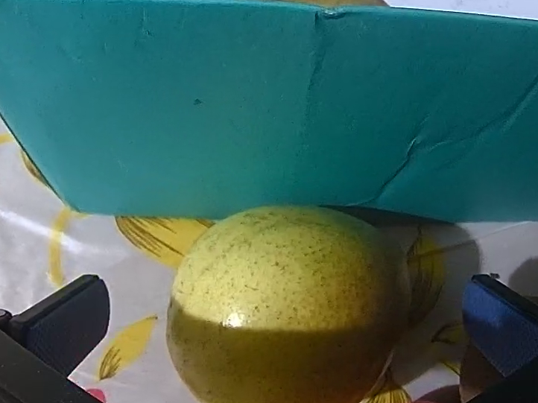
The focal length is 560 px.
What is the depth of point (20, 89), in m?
0.12
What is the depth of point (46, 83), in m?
0.12
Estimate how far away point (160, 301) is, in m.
0.17
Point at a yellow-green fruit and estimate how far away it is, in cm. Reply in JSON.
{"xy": [288, 303], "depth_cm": 11.9}
